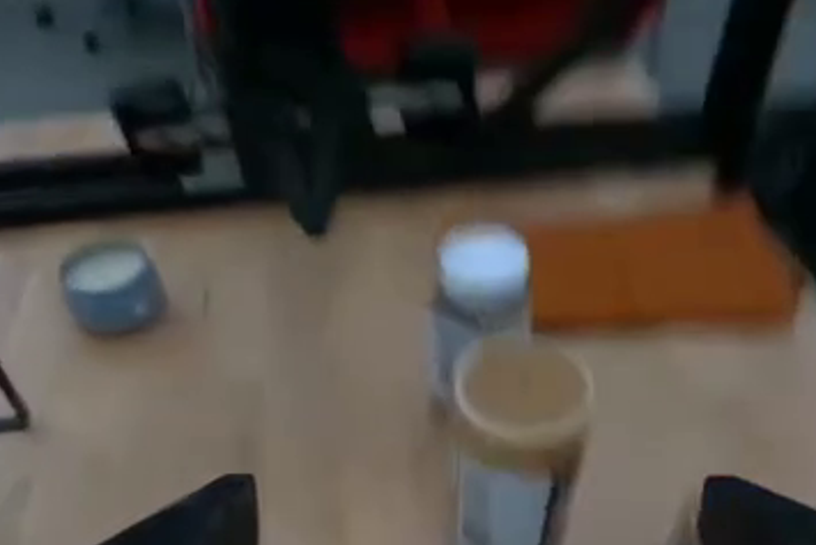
Q1. In the photo, does the small cork-topped jar at [525, 385] appear to the left of the hand?
A1. no

Q2. How far must I push the gripper forward so the fingertips line up with the small cork-topped jar at [525, 385], in cm? A rough figure will do. Digits only.
A2. 20

